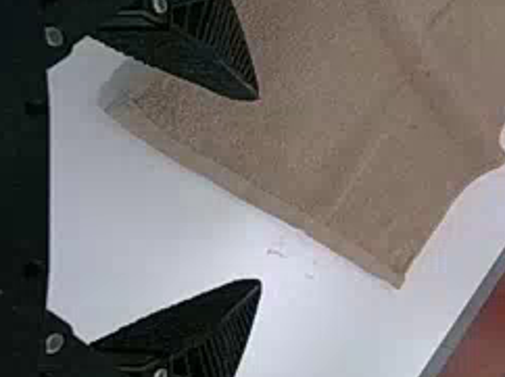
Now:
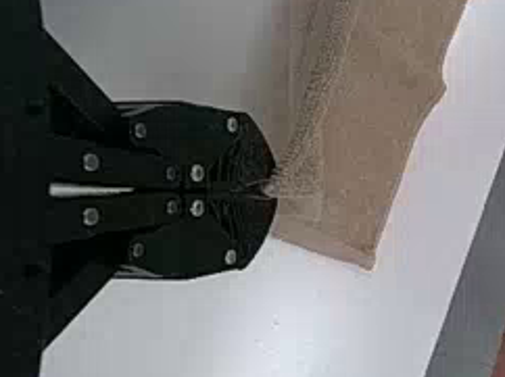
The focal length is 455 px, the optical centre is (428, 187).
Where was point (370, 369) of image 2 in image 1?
[376, 372]
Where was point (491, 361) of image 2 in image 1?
[454, 343]
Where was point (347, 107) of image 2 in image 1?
[418, 165]
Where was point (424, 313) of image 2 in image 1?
[429, 332]
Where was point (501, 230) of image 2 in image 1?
hidden
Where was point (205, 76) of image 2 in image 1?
[321, 135]
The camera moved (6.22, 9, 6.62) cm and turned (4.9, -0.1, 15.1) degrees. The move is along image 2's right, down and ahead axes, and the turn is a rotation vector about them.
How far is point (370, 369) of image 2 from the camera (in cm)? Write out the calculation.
In image 1: (376, 372)
Lens distortion: small
With the camera's turn undone = (376, 372) rotated by (-4.9, 0.1, -15.1) degrees = (432, 426)
Disparity in x = 432 − 370 = 62 px
Pixels from centre = 432 − 428 = 4 px
Depth = (focal length × move right − pixels from centre × move ahead) / disparity = (455 × 6.22 − 4 × 6.62) / 62 = (2830.1 − 26.48) / 62 = 2803.62 / 62 = 45.2 cm
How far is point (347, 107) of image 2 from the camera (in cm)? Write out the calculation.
In image 1: (418, 165)
Lens distortion: small
With the camera's turn undone = (418, 165) rotated by (-4.9, 0.1, -15.1) degrees = (419, 207)
Disparity in y = 207 − 107 = 100 px
Pixels from centre = 207 − 187 = 20 px
Depth = (focal length × move down − pixels from centre × move ahead) / disparity = (455 × 9 − 20 × 6.62) / 100 = (4095 − 132.4) / 100 = 3962.6 / 100 = 39.6 cm
